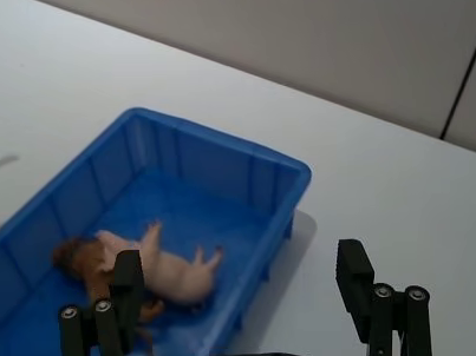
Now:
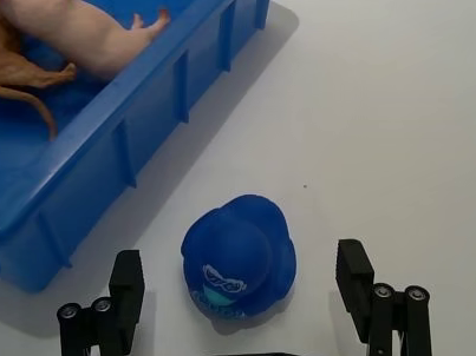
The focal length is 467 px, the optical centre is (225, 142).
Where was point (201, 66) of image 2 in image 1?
[249, 292]
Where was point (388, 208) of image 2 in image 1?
out of view
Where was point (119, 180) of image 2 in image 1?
out of view
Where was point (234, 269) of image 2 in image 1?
out of view
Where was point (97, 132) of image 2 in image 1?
out of view
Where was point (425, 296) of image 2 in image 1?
on the gripper
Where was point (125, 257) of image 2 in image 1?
on the gripper
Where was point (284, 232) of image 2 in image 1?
out of view
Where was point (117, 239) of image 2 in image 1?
out of view
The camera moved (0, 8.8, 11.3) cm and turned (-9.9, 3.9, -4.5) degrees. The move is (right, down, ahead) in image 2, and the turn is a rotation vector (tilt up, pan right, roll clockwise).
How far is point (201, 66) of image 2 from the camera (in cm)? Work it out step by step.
Same point in image 1: (249, 292)
Lens distortion: small
Corrected for the turn = (249, 292) rotated by (9.9, -3.9, 4.5) degrees = (209, 207)
Disparity in y = 207 − 66 = 141 px
Pixels from centre = 207 − 142 = 65 px
Depth = (focal length × move down − pixels from centre × move ahead) ÷ disparity = (467 × 8.8 − 65 × 11.3) ÷ 141 = (4109.6 − 734.5) ÷ 141 = 3375.1 ÷ 141 = 23.9 cm
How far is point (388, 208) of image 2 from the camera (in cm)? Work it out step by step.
Same point in image 1: out of view, so can't triangulate
Depth by eye ≈ 23.1 cm
